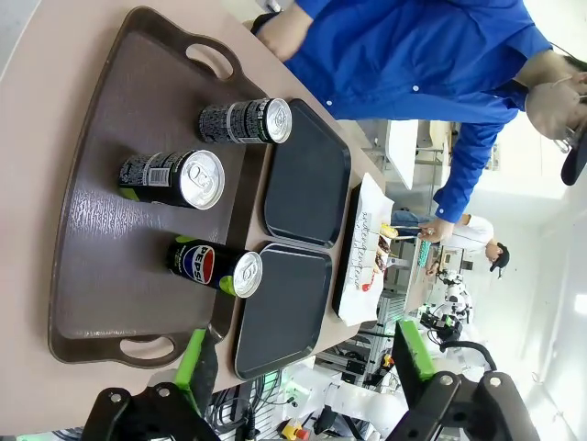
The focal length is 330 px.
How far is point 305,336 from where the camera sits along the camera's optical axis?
76.9 centimetres

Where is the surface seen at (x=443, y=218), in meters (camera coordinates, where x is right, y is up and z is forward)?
(0.480, 0.022, 0.989)

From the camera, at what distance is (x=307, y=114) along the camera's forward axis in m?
0.637

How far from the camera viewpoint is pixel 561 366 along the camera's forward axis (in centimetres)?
225.2

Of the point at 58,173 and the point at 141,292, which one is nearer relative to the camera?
the point at 58,173

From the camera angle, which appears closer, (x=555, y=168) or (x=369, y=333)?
(x=369, y=333)

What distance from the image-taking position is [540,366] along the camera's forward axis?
266.7 cm

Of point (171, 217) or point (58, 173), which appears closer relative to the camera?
point (58, 173)

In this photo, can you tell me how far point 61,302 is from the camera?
0.906 ft

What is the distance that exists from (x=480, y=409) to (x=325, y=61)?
2.340ft

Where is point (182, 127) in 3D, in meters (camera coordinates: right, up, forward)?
(-0.139, 0.122, 0.388)

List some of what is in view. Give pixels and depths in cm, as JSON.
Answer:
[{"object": "drinks", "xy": [175, 177], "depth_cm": 26.0}]

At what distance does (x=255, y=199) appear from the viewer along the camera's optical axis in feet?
1.643

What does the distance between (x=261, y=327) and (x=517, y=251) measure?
13.699 feet

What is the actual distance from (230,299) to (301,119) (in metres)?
0.362

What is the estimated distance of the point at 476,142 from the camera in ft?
2.656

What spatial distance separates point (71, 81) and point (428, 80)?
2.084ft

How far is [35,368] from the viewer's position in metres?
0.245
